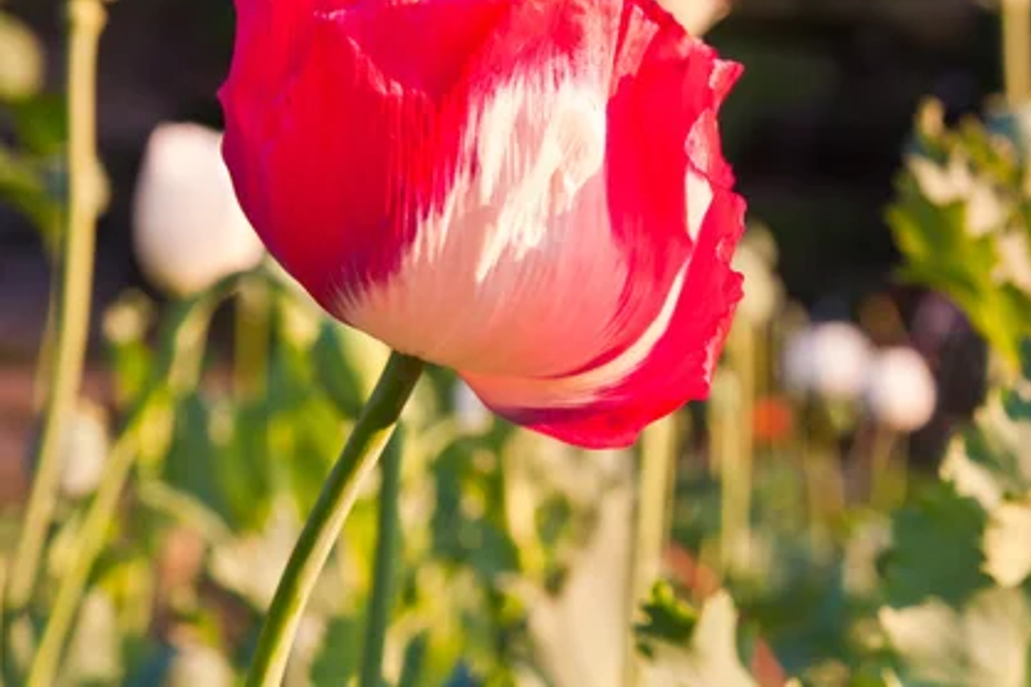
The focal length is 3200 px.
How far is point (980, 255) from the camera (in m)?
0.77
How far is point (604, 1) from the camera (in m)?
0.54
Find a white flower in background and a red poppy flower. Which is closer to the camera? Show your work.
White flower in background: at (189, 213), depth ≈ 101.8 cm
Red poppy flower: at (493, 161), depth ≈ 53.3 cm
Depths: 53.3 < 101.8
Closer: red poppy flower
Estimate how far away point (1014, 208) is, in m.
0.82
